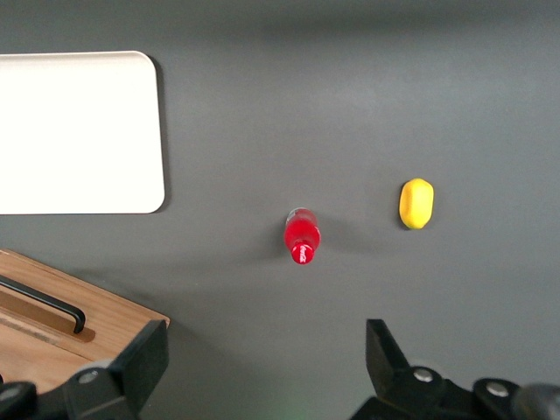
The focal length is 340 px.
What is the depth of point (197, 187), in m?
0.575
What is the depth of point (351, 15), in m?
0.523
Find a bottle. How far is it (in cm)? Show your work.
Position in the image: (302, 235)
Edge pixels: (284, 235), (319, 235)
Apparent size = 319 − 284 = 35 px
True size ≈ 5.0 cm
Depth = focal length × true size ÷ apparent size = 340 × 5.0 ÷ 35 = 48.6 cm
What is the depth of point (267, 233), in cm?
58.9
